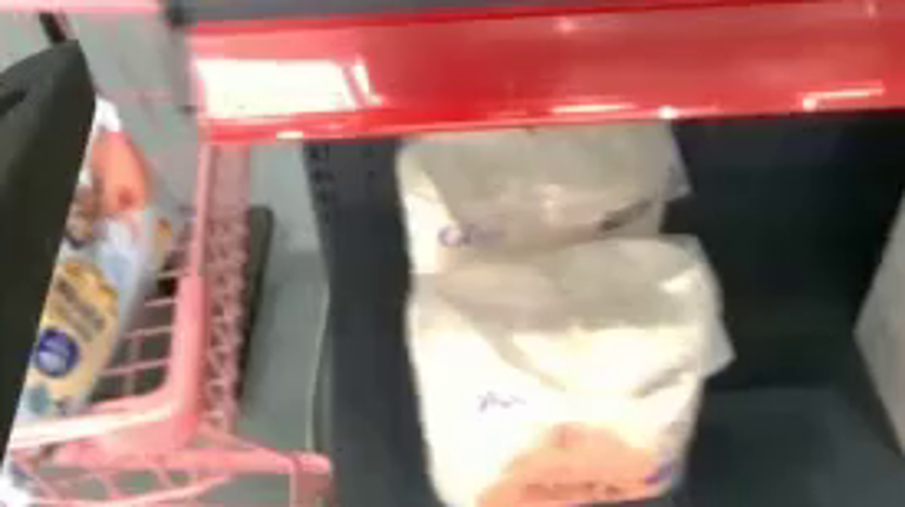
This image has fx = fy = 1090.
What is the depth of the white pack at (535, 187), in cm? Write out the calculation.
True span ≈ 16.8 cm
Endpoints: (402, 207), (682, 167)
Apparent span = √((682 - 402)² + (207 - 167)²) = 283 px
Depth = focal length × true span / apparent span = 1090 × 16.8 / 283 = 64.7 cm
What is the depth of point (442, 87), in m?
0.341
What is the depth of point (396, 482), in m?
0.676
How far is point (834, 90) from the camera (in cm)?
34.2
